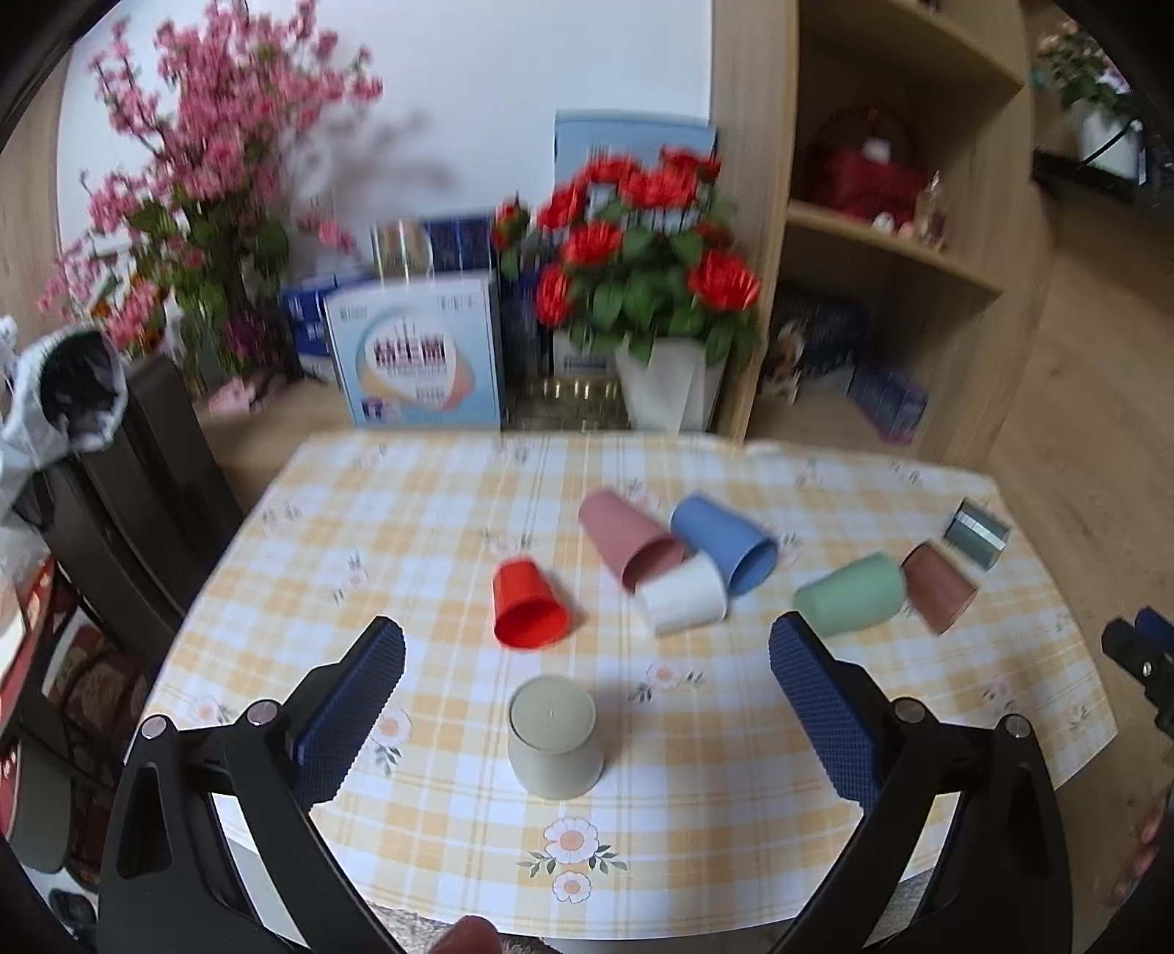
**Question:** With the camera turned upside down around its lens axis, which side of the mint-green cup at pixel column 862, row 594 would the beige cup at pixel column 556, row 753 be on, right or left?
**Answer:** Right

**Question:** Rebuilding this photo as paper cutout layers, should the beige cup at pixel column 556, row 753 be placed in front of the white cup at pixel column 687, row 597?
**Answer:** Yes

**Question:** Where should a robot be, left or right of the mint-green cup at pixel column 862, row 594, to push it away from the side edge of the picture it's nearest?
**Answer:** Right

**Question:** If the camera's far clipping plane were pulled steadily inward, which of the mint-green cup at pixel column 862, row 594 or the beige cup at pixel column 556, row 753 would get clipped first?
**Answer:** The mint-green cup

